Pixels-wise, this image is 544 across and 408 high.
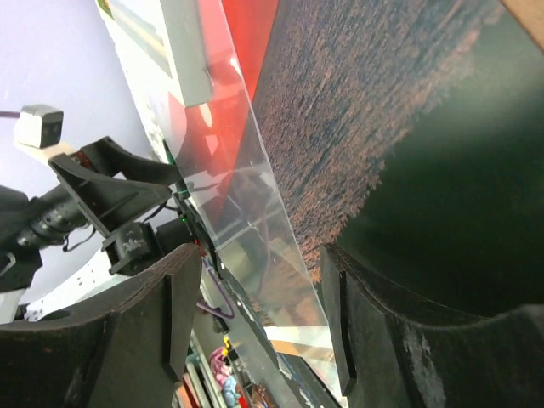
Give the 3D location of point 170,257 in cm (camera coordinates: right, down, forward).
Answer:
(-3.8, 1.9, 12.1)

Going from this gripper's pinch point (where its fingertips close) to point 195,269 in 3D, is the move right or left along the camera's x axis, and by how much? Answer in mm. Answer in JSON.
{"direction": "left", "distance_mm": 25}

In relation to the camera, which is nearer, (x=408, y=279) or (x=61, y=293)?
(x=408, y=279)

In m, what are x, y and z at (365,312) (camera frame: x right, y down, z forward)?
(0.022, 0.025, 0.080)

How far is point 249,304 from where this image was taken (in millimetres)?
453

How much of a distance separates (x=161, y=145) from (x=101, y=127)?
8.49 inches

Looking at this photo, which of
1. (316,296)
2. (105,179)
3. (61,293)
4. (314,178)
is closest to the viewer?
(314,178)

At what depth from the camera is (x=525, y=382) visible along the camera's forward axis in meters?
0.034

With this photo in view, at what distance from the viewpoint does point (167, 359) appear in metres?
0.098

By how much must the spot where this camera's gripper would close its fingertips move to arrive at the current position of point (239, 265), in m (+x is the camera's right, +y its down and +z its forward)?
(-0.037, 0.054, 0.262)

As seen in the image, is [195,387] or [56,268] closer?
[56,268]

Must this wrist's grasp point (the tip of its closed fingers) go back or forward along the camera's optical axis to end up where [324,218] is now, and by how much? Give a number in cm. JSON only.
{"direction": "forward", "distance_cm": 2.1}

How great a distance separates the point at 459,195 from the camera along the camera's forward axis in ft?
0.311

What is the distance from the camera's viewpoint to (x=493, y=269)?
0.094 metres

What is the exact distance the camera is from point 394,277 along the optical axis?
0.136m

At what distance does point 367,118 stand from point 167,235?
529 mm

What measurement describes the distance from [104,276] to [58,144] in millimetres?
243

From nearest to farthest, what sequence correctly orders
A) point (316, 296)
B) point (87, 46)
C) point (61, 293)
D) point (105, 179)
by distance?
1. point (316, 296)
2. point (105, 179)
3. point (61, 293)
4. point (87, 46)

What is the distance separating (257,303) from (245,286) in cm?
3.4

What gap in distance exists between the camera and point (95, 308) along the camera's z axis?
0.251 ft

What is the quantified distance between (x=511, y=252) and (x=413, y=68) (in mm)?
56

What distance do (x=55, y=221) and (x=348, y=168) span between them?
1.295 ft

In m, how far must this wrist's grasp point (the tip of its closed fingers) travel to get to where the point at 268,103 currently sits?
0.078

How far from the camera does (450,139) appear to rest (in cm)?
9.0

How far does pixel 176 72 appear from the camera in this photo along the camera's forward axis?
21.3cm

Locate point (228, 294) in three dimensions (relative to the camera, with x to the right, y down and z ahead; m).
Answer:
(-0.083, 0.161, 0.605)

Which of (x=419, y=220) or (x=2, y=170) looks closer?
(x=419, y=220)
